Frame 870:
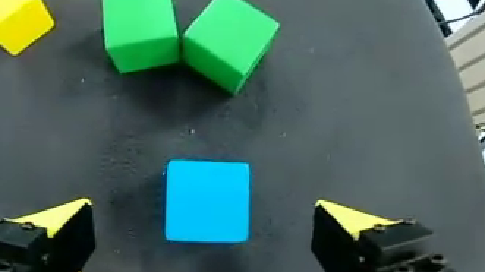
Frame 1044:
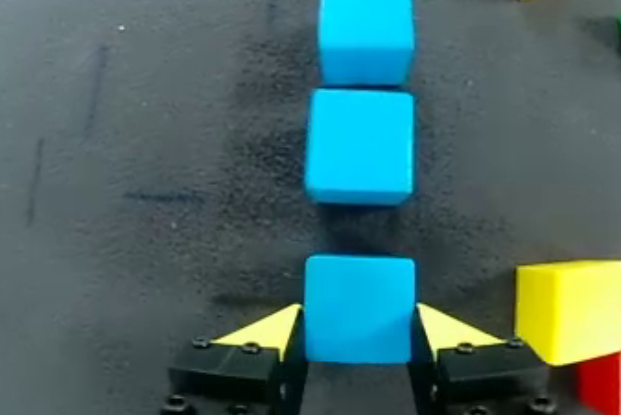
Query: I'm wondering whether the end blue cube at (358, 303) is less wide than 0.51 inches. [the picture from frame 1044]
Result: nope
